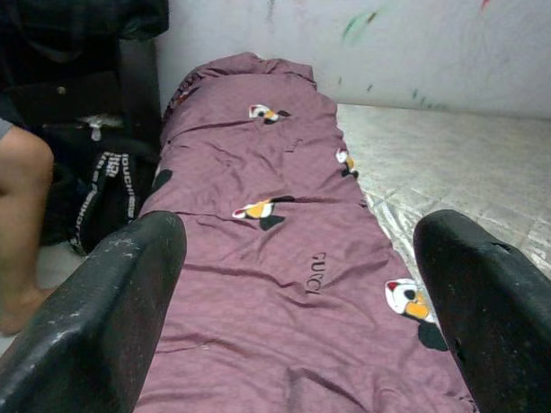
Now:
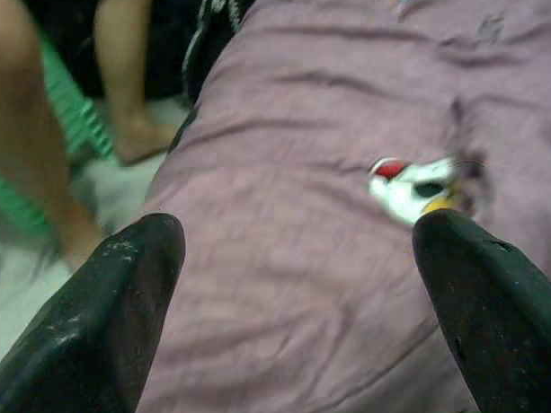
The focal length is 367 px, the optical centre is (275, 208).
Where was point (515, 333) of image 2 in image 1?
on the gripper
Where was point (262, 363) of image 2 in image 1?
out of view
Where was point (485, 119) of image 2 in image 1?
[301, 399]
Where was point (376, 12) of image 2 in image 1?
[240, 240]
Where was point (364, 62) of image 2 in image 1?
[228, 313]
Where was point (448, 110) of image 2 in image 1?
[284, 368]
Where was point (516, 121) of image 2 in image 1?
[317, 405]
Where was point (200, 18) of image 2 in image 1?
[95, 182]
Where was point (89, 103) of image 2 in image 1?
out of view
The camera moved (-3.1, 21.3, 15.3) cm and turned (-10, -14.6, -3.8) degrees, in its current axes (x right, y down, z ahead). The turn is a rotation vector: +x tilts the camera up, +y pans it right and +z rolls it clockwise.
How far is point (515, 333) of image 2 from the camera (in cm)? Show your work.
Same point in image 1: it moves with the camera, so can't triangulate
Estimated depth ≈ 6.2 cm
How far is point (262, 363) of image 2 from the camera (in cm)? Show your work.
Same point in image 1: out of view, so can't triangulate
Estimated depth ≈ 17.0 cm
